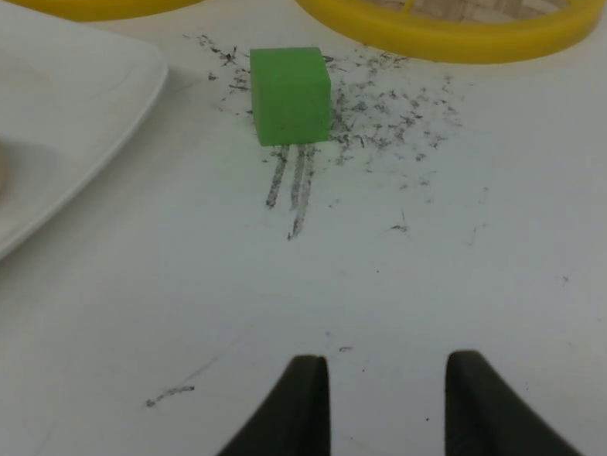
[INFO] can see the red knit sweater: false
